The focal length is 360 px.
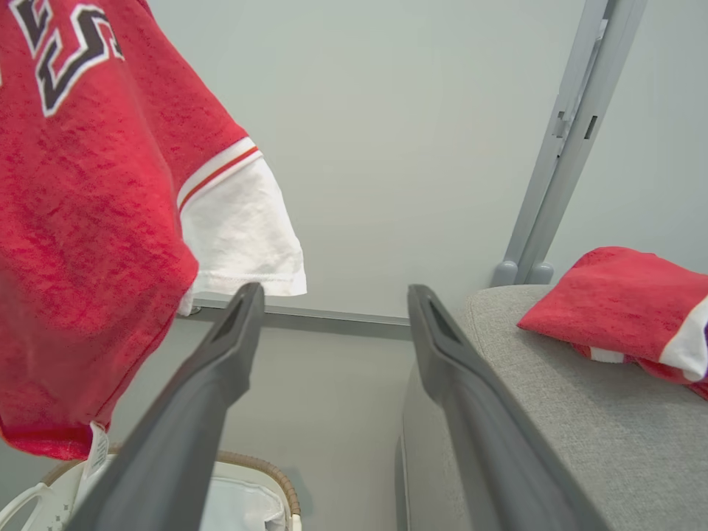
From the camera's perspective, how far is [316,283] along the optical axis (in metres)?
0.754

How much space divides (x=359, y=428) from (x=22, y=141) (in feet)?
2.034

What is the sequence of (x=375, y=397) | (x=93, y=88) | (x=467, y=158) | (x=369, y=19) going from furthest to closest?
(x=375, y=397)
(x=467, y=158)
(x=369, y=19)
(x=93, y=88)

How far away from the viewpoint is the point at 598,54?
1.787 ft

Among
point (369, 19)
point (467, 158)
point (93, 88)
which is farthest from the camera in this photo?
point (467, 158)

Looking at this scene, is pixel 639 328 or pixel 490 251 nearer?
pixel 639 328

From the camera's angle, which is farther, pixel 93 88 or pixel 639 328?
pixel 639 328

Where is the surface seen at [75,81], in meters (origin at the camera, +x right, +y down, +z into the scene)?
(-0.116, -0.077, 0.137)

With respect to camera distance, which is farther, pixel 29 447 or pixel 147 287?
pixel 29 447

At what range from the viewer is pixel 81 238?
14.6 centimetres

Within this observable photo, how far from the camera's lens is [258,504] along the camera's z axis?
0.419 m

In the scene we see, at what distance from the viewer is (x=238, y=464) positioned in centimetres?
41.8

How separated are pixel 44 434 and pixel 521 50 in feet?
2.251

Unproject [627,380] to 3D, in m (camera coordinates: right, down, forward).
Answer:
(0.217, 0.091, 0.299)

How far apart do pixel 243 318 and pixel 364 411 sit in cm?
62.9

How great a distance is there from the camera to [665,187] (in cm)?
63.2

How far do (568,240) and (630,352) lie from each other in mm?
497

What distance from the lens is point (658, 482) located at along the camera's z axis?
0.754 feet

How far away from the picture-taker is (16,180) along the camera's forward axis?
5.51 inches

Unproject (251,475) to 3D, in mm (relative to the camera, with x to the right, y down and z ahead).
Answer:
(-122, 251, 420)

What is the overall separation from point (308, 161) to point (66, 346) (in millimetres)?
521

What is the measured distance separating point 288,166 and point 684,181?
66.5 centimetres

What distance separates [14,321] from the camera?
154 millimetres
